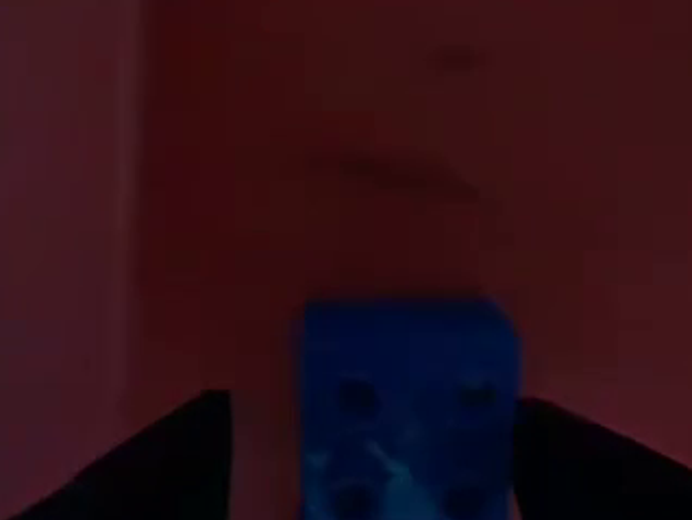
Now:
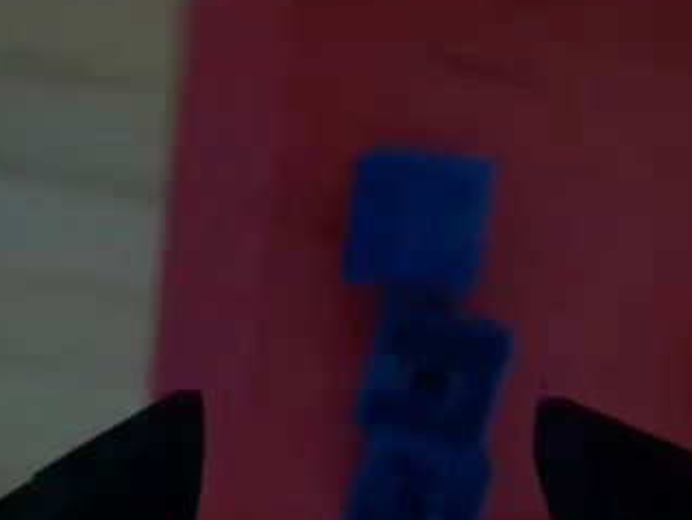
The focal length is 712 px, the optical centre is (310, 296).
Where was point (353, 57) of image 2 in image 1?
[187, 166]
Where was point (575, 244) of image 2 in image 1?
hidden
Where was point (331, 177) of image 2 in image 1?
[170, 346]
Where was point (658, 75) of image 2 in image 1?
[667, 182]
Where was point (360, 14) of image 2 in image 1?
[192, 96]
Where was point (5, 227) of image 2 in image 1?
out of view
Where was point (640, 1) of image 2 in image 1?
[644, 67]
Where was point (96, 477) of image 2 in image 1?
on the gripper
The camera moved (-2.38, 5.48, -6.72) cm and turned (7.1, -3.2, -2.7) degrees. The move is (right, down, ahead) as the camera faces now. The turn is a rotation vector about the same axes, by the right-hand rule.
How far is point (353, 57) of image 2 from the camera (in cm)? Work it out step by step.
Match in image 1: (187, 166)
Lens distortion: small
With the camera's turn undone = (187, 166) rotated by (-7.1, 3.2, 2.7) degrees = (233, 252)
Disparity in y = 252 − 57 = 195 px
Pixels from centre = 252 − 296 = -44 px
Depth = (focal length × move down − pixels from centre × move ahead) / disparity = (712 × 5.48 − (-44) × (-6.72)) / 195 = (3901.76 − 295.68) / 195 = 3606.08 / 195 = 18.5 cm
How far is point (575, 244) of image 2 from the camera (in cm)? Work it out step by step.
Match in image 1: hidden, so can't triangulate
Estimated depth ≈ 18.8 cm
